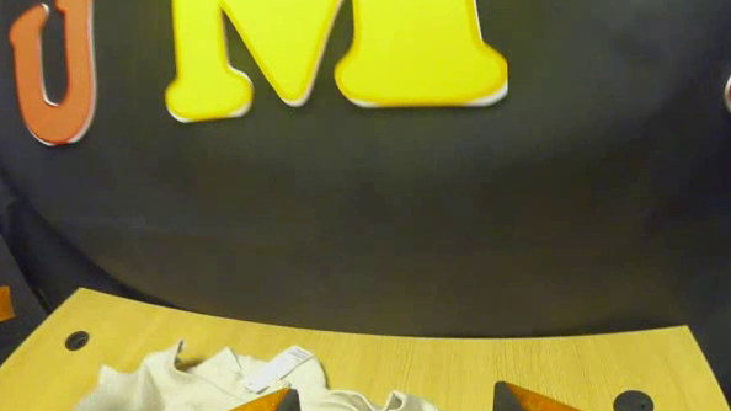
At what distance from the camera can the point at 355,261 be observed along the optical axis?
1.578 ft

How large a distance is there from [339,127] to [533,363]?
1.262 ft

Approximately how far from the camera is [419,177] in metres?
0.41

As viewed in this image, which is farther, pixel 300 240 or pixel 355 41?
pixel 300 240

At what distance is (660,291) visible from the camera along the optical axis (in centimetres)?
39.6

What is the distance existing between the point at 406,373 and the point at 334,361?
97 millimetres

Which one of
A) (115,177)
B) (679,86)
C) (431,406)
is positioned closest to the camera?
(679,86)

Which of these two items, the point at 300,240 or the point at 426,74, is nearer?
the point at 426,74

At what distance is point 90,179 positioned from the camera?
1.786 feet

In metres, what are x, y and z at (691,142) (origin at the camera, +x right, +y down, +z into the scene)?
(0.336, -0.079, 0.302)

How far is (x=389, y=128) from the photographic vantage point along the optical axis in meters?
0.39

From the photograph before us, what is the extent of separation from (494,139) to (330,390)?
366mm

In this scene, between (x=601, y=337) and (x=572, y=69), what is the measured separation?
1.231 ft

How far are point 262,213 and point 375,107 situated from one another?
0.683 feet

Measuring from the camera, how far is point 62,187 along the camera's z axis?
57.9cm

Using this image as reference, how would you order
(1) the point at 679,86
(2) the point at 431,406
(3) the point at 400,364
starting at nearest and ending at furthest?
(1) the point at 679,86
(2) the point at 431,406
(3) the point at 400,364

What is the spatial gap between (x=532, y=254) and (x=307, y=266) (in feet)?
0.92

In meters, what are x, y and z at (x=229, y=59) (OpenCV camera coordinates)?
(-0.155, -0.186, 0.399)

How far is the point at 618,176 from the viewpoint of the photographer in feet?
1.13

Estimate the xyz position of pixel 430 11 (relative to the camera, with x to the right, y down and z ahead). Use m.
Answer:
(0.057, -0.206, 0.325)

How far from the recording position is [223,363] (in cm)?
46.5

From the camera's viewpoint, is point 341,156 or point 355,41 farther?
point 341,156

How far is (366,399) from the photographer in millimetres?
397
